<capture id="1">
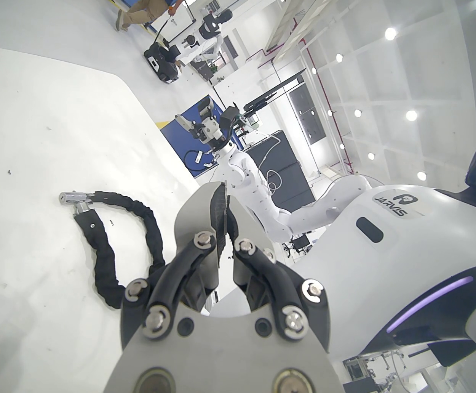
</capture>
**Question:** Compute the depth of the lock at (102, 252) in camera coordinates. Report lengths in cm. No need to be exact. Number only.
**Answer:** 27

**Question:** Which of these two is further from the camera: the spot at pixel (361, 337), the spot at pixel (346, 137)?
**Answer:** spot at pixel (346, 137)

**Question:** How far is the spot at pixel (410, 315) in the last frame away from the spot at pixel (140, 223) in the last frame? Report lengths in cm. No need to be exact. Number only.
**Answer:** 51

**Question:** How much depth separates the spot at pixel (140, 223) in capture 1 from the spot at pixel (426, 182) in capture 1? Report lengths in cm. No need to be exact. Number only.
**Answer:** 425

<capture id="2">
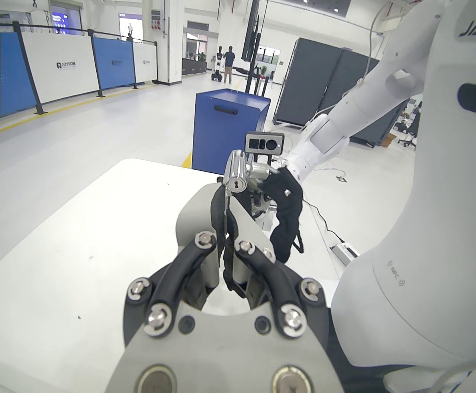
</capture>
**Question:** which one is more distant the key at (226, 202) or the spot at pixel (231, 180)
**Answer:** spot at pixel (231, 180)

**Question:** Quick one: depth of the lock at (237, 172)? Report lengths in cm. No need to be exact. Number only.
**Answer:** 16

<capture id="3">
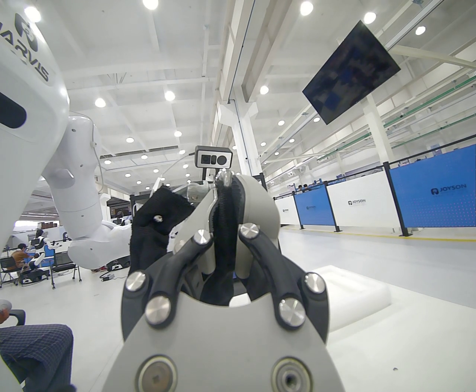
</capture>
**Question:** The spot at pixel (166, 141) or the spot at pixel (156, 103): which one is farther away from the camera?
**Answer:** spot at pixel (166, 141)

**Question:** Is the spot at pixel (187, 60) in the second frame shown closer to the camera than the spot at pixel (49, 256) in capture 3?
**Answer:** no

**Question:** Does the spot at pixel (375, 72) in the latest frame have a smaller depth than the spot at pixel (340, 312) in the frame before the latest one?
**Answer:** no

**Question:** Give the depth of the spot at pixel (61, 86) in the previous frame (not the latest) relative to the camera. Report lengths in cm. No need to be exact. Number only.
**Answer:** 270

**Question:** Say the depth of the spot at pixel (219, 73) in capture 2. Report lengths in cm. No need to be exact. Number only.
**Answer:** 575

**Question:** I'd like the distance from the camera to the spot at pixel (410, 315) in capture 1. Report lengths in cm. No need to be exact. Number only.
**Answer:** 26

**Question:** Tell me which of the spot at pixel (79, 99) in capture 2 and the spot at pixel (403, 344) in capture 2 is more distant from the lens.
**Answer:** spot at pixel (79, 99) in capture 2

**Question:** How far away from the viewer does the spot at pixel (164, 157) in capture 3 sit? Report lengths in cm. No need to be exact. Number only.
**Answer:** 591

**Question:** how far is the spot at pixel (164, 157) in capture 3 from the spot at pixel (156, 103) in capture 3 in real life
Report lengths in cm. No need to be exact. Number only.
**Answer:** 234

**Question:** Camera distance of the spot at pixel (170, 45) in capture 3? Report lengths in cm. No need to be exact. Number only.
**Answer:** 267

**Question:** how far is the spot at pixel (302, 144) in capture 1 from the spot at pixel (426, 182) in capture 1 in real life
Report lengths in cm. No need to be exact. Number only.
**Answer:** 354

